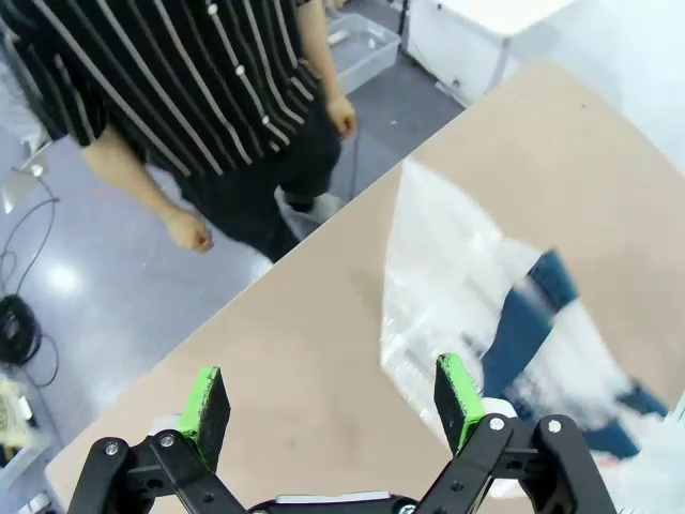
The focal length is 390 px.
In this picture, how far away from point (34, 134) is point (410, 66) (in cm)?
234.0

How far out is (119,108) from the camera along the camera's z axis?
1.481 ft

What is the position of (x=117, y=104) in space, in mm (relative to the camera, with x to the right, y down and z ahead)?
(-310, -218, 443)

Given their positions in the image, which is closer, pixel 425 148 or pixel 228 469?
pixel 228 469

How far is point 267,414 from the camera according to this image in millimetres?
448

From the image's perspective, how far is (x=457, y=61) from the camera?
170.8cm

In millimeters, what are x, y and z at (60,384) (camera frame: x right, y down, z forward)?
(-1259, 548, 1352)

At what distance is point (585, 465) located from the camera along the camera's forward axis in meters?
0.074

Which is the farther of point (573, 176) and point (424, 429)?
point (573, 176)

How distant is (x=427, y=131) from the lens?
1.797 m

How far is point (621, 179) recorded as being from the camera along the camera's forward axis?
547mm

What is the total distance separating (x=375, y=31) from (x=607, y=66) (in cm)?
128.3

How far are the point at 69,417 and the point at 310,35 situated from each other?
1713mm

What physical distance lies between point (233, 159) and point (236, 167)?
2.6 centimetres

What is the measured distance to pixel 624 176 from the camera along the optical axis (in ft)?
1.804

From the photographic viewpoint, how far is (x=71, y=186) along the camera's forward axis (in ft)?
5.634

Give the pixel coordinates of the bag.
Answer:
(482, 290)

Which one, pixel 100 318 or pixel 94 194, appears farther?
pixel 94 194
